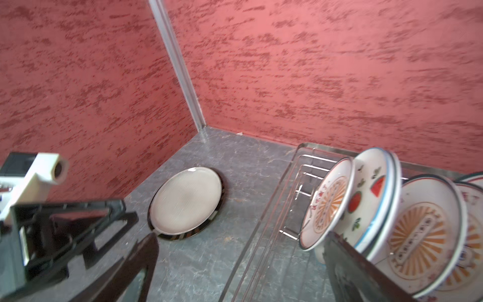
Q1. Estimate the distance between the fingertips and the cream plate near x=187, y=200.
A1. about 41.8 cm

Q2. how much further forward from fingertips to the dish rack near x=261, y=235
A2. about 20.0 cm

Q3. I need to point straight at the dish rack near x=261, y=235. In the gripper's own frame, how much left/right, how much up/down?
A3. 5.5 cm right, 25.9 cm down

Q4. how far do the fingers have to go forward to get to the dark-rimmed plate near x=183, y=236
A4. about 20.7 cm

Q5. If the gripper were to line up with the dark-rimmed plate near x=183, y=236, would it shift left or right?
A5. left

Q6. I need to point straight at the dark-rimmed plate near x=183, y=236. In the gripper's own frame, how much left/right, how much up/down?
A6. 12.7 cm left, 26.9 cm down

